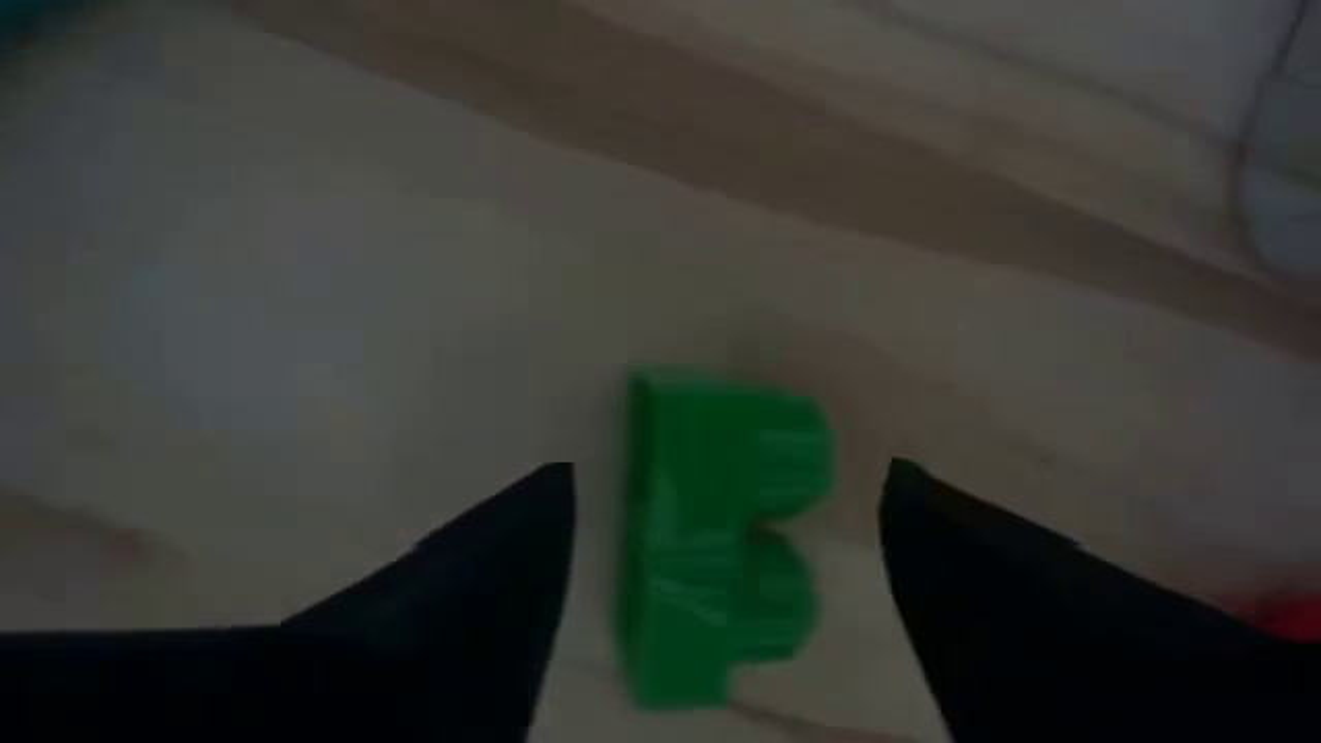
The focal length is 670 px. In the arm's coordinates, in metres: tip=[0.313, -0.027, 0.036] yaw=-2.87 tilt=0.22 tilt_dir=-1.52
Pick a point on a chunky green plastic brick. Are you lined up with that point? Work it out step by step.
Chunky green plastic brick: at (711, 525)
Where the gripper would land: (722, 466)
Offset right in the image: about -0.002 m
Offset up in the image: about -0.010 m
Image right, in the arm's axes = (cos(yaw), sin(yaw)) = (cos(-2.87), sin(-2.87)) = (-0.963, -0.268)
Image up, in the arm's axes = (-sin(yaw), cos(yaw)) = (0.268, -0.963)
Move = offset right * image right + offset up * image up = -0.002 * (-0.963, -0.268) + (-0.010) * (0.268, -0.963) = (-0.001, 0.010) m
New position = tip + move = (0.313, -0.027) + (-0.001, 0.010) = (0.312, -0.017) m
Distance to move = sqrt((-0.001)^2 + 0.010^2) = 0.010 m
Lined up (within 0.02 m)? 0.010 < 0.02, so yes
